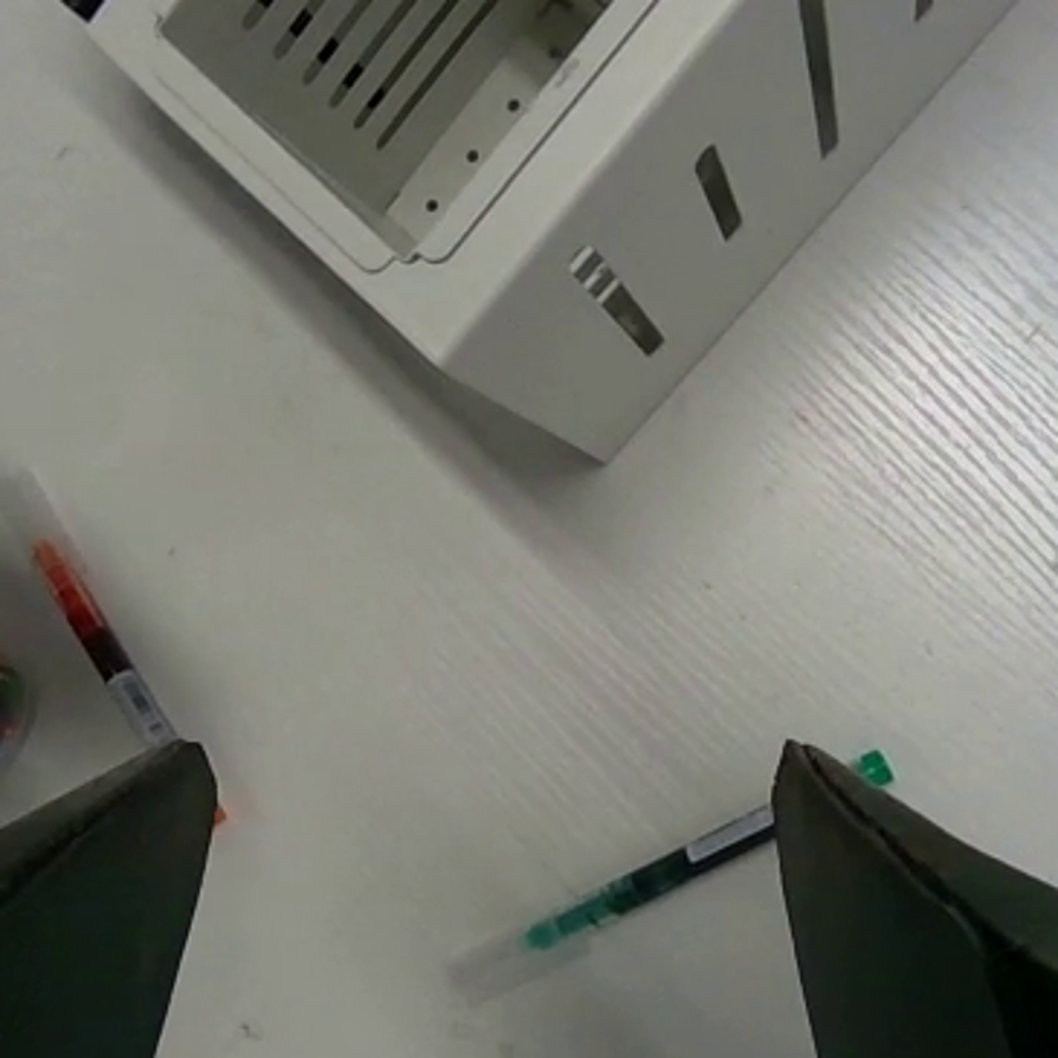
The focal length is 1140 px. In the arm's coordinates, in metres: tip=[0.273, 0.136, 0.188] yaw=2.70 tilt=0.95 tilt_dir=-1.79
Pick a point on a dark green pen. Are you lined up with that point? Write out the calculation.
Dark green pen: at (688, 865)
Going straight down, the gripper lands at: (707, 723)
Gap right in the image ≈ -0.005 m
Gap up in the image ≈ -0.039 m
Image right, in the arm's axes = (cos(yaw), sin(yaw)) = (cos(2.70), sin(2.70)) = (-0.904, 0.427)
Image up, in the arm's axes = (-sin(yaw), cos(yaw)) = (-0.427, -0.904)
Move = gap right × image right + gap up × image up = -0.005 × (-0.904, 0.427) + (-0.039) × (-0.427, -0.904) = (0.021, 0.033) m
New position = tip + move = (0.273, 0.136) + (0.021, 0.033) = (0.294, 0.169) m
Length of the move = √(0.021² + 0.033²) = 0.039 m
Lined up (within 0.02 m)? 0.039 ≥ 0.02, so no
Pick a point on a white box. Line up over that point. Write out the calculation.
White box: at (569, 166)
Going straight down, the gripper lands at: (707, 723)
Gap right in the image ≈ -0.004 m
Gap up in the image ≈ 0.101 m
Image right, in the arm's axes = (cos(yaw), sin(yaw)) = (cos(2.70), sin(2.70)) = (-0.904, 0.427)
Image up, in the arm's axes = (-sin(yaw), cos(yaw)) = (-0.427, -0.904)
Move = gap right × image right + gap up × image up = -0.004 × (-0.904, 0.427) + 0.101 × (-0.427, -0.904) = (-0.040, -0.093) m
New position = tip + move = (0.273, 0.136) + (-0.040, -0.093) = (0.233, 0.043) m
Length of the move = √((-0.040)² + (-0.093)²) = 0.101 m
Lined up before moving (within 0.02 m)? 0.101 ≥ 0.02, so no
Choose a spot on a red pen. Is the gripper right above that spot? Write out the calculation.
Red pen: at (91, 627)
Going straight down, the gripper lands at: (707, 723)
Gap right in the image ≈ -0.202 m
Gap up in the image ≈ 0.028 m
Image right, in the arm's axes = (cos(yaw), sin(yaw)) = (cos(2.70), sin(2.70)) = (-0.904, 0.427)
Image up, in the arm's axes = (-sin(yaw), cos(yaw)) = (-0.427, -0.904)
Move = gap right × image right + gap up × image up = -0.202 × (-0.904, 0.427) + 0.028 × (-0.427, -0.904) = (0.171, -0.112) m
New position = tip + move = (0.273, 0.136) + (0.171, -0.112) = (0.444, 0.024) m
Length of the move = √(0.171² + (-0.112)²) = 0.204 m
Lined up (within 0.02 m)? 0.204 ≥ 0.02, so no
